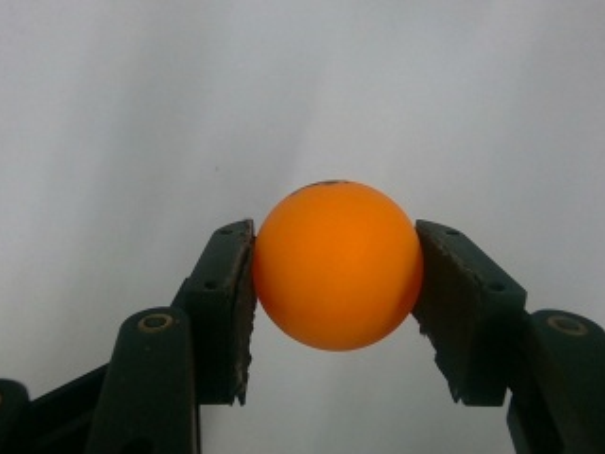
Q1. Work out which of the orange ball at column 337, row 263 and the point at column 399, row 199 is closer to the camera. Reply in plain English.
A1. The orange ball at column 337, row 263 is closer to the camera.

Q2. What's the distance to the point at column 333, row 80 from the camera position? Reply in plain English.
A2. Its depth is about 23.8 cm.

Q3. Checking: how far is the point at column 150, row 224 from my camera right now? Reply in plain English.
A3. It's 23.9 cm away.

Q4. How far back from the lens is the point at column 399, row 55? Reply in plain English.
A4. Its depth is about 23.7 cm.

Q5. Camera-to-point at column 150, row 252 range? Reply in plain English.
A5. I'd say 23.9 cm.

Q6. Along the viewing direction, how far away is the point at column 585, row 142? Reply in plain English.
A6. Estimated at 23.3 cm.

